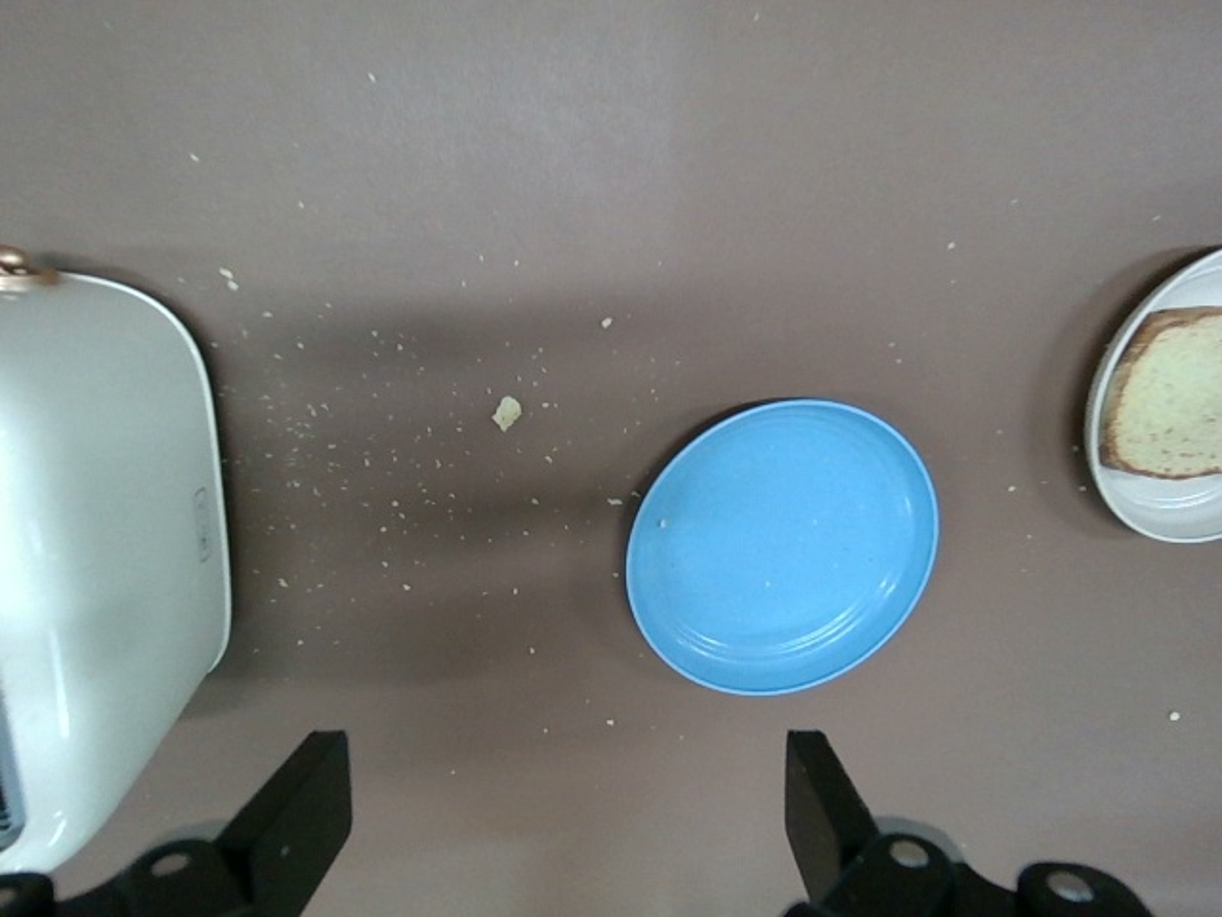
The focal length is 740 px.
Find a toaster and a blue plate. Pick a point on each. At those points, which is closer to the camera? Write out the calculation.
Toaster: at (111, 501), depth ≈ 28.4 cm
Blue plate: at (783, 545), depth ≈ 47.0 cm
Compare the depths: 28.4 < 47.0
Answer: toaster
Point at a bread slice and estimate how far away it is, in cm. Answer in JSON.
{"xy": [1165, 392], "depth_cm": 45.6}
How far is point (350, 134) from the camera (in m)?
0.362
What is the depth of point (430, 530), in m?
0.435
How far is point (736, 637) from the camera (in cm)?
48.5
